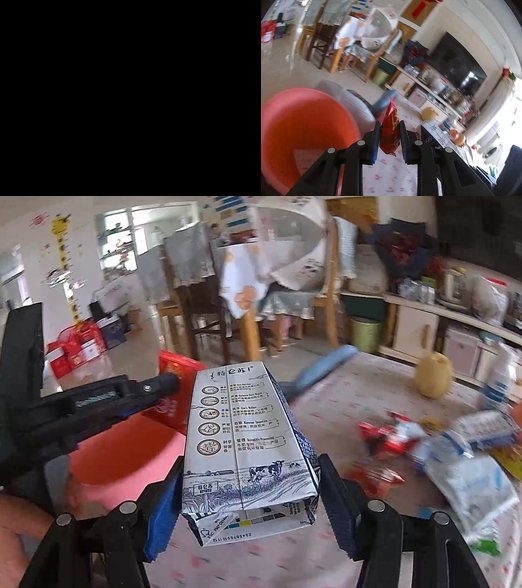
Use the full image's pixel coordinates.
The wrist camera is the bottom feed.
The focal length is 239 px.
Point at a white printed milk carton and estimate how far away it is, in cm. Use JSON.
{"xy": [246, 441], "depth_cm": 11.1}
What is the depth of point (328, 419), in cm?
34.1
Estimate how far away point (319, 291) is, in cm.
126.0
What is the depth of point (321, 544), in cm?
19.1
